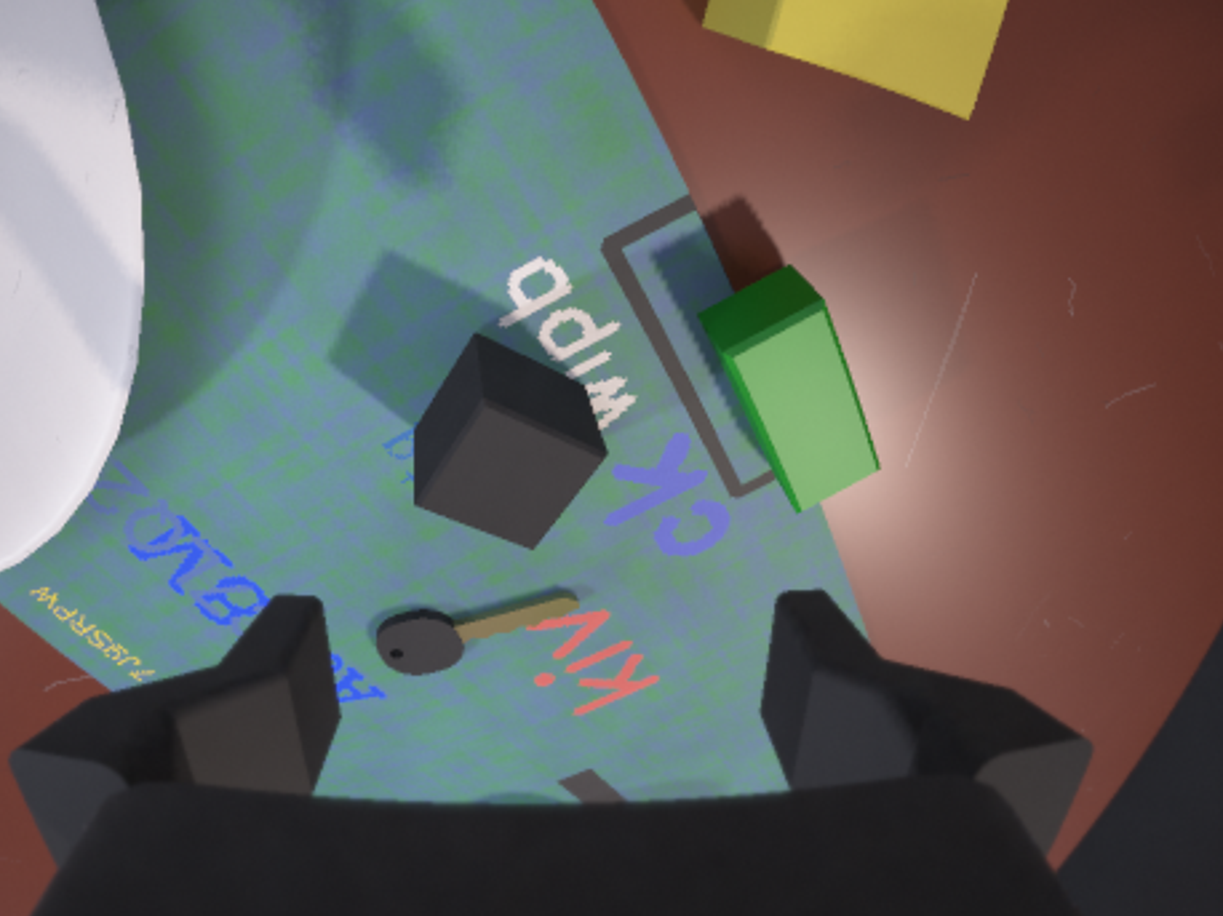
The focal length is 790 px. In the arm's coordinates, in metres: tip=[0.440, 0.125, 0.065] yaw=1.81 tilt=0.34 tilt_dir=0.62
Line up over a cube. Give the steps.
Cube: pixel (506, 444)
Where the gripper would land: (516, 476)
Error right in the image ≈ -0.001 m
Error up in the image ≈ 0.008 m
Image right, in the arm's axes = (cos(yaw), sin(yaw)) = (cos(1.81), sin(1.81)) = (-0.237, 0.972)
Image up, in the arm's axes = (-sin(yaw), cos(yaw)) = (-0.972, -0.237)
Move = error right · image right + error up · image up = -0.001 · (-0.237, 0.972) + 0.008 · (-0.972, -0.237) = (-0.008, -0.003) m
Target = tip + move = (0.440, 0.125) + (-0.008, -0.003) = (0.432, 0.122) m
Distance to move = √((-0.008)² + (-0.003)²) = 0.009 m
Lined up already (within 0.02 m)? 0.009 < 0.02, so yes
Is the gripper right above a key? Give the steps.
Key: pixel (447, 636)
Where the gripper would land: (516, 476)
Error right in the image ≈ -0.019 m
Error up in the image ≈ -0.072 m
Image right, in the arm's axes = (cos(yaw), sin(yaw)) = (cos(1.81), sin(1.81)) = (-0.237, 0.972)
Image up, in the arm's axes = (-sin(yaw), cos(yaw)) = (-0.972, -0.237)
Move = error right · image right + error up · image up = -0.019 · (-0.237, 0.972) + (-0.072) · (-0.972, -0.237) = (0.074, -0.001) m
Target = tip + move = (0.440, 0.125) + (0.074, -0.001) = (0.514, 0.124) m
Distance to move = √(0.074² + (-0.001)²) = 0.074 m
Lined up (within 0.02 m)? 0.074 ≥ 0.02, so no
